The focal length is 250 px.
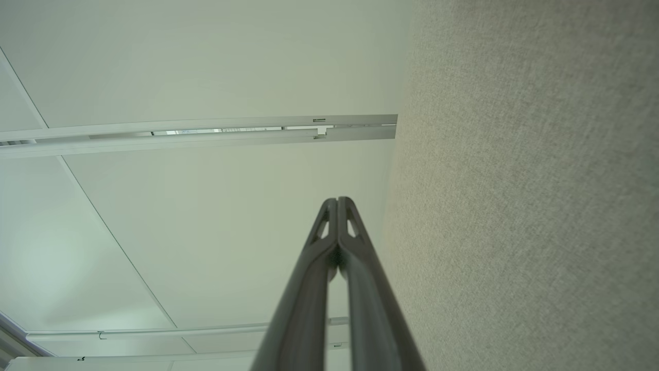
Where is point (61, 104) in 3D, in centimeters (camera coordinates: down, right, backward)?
(-15.2, -51.2, -46.3)

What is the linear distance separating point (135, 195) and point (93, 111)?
0.645ft

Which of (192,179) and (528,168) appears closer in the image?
(528,168)

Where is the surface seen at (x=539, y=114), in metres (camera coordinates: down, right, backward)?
(-0.041, 0.124, -0.145)

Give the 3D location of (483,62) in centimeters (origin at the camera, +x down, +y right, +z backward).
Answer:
(-9.4, 12.0, -19.3)

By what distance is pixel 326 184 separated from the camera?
599 millimetres

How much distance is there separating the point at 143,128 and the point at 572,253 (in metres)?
0.631

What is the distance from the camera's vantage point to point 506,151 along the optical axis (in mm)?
172

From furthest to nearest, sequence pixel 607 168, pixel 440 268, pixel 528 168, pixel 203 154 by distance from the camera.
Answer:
1. pixel 203 154
2. pixel 440 268
3. pixel 528 168
4. pixel 607 168

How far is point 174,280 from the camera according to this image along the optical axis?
2.400ft

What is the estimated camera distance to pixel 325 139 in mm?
538

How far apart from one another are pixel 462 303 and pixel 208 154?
0.521 m

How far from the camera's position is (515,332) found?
0.551ft

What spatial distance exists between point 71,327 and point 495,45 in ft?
4.386

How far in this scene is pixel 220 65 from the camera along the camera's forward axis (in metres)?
0.453

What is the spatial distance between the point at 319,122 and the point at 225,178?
9.77 inches

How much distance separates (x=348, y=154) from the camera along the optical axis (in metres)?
0.563

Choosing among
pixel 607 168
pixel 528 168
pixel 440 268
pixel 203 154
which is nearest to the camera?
pixel 607 168

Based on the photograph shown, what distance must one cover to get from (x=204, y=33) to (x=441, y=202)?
0.459 metres

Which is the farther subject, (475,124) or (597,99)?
(475,124)

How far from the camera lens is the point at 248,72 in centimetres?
46.3

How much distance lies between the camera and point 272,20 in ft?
1.391

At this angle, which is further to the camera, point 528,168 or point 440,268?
point 440,268
